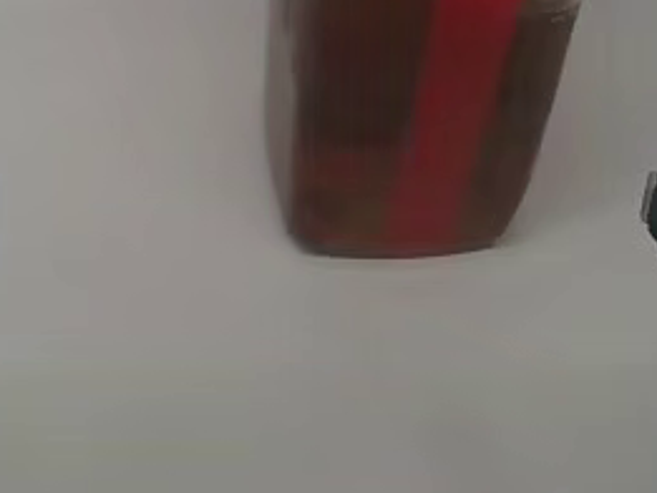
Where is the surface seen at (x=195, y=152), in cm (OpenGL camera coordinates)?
(-2.7, 1.9, -20.0)

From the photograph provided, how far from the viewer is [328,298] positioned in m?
0.180

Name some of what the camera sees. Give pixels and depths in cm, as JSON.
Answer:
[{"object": "drink", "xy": [386, 101], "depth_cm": 15.9}]

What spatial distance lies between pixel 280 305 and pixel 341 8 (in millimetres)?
57

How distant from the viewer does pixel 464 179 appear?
0.173m

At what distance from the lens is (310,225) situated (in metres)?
0.181

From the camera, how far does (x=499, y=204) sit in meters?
0.179

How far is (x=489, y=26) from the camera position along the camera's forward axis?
15.1 centimetres

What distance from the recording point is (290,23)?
0.158 m

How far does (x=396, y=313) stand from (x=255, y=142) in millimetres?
49

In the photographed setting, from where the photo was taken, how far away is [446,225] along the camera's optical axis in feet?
0.594

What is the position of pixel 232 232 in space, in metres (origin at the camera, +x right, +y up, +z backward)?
(-0.018, 0.003, -0.188)

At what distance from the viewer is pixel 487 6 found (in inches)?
5.84
